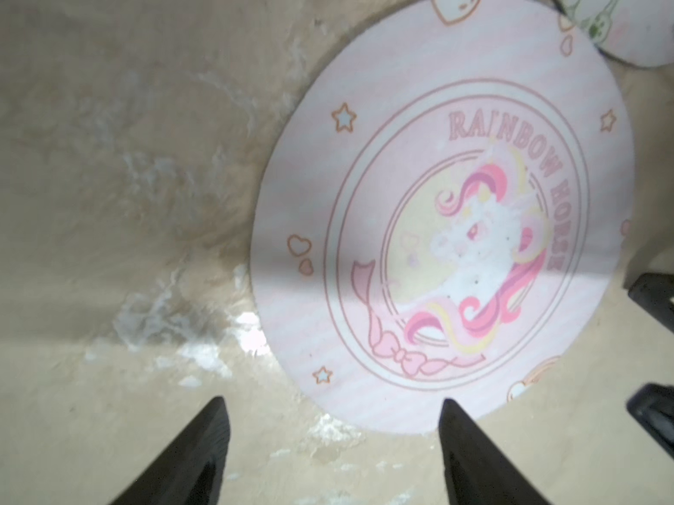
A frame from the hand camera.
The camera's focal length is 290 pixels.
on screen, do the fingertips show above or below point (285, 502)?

In the picture, the fingertips are above point (285, 502).

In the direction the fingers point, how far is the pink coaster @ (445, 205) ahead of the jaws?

Along where the gripper points, the separation between its tips and the pink coaster @ (445, 205) is 0.047 m.

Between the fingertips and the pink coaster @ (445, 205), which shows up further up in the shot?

In the shot, the pink coaster @ (445, 205) appears further up.

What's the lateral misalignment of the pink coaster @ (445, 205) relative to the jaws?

Lining my fingers up with the pink coaster @ (445, 205) takes a sideways move of 0.039 m to the right.

